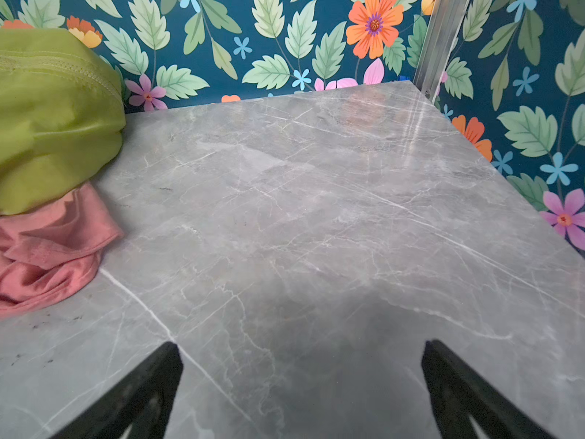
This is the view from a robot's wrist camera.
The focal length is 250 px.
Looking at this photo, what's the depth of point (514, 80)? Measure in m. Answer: Approx. 0.284m
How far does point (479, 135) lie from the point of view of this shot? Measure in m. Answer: Approx. 0.350m
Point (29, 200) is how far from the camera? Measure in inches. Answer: Approx. 9.2in
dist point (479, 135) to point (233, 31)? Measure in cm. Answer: Approx. 38.9cm
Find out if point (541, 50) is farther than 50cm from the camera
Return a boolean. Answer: False
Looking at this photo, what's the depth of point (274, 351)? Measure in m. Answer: Approx. 0.167m
